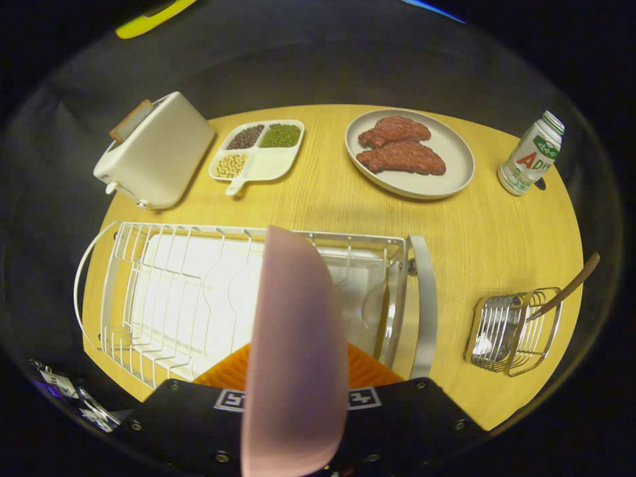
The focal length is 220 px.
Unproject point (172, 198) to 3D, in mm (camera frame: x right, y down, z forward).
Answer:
(-248, -84, 316)

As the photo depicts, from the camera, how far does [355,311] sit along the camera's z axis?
219 mm

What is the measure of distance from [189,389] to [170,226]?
9.19 inches

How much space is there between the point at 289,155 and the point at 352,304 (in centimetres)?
25.8

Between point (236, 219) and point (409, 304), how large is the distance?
0.860ft

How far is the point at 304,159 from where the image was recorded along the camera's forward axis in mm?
326

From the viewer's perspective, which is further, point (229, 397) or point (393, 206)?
point (393, 206)

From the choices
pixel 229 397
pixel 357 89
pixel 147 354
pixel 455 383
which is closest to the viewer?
pixel 229 397

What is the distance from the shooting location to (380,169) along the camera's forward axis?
0.931ft

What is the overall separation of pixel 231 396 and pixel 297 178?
0.306m

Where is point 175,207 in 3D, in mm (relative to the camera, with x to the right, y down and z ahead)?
(-255, -68, 338)

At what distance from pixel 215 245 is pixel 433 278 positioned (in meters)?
0.266

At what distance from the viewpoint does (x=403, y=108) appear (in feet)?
1.183

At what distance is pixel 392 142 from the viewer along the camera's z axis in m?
0.295

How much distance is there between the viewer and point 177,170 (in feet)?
1.002

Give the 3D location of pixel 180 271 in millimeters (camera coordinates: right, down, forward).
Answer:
(-202, 54, 277)

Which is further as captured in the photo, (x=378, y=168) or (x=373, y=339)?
(x=378, y=168)

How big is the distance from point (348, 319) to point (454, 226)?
189 millimetres

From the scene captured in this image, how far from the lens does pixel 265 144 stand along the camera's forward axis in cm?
33.7

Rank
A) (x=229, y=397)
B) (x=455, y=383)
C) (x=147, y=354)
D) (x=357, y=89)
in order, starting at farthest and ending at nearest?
(x=357, y=89), (x=147, y=354), (x=455, y=383), (x=229, y=397)

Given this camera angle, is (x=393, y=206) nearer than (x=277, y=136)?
Yes

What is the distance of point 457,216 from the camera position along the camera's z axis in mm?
252

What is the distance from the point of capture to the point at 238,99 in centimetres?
38.5
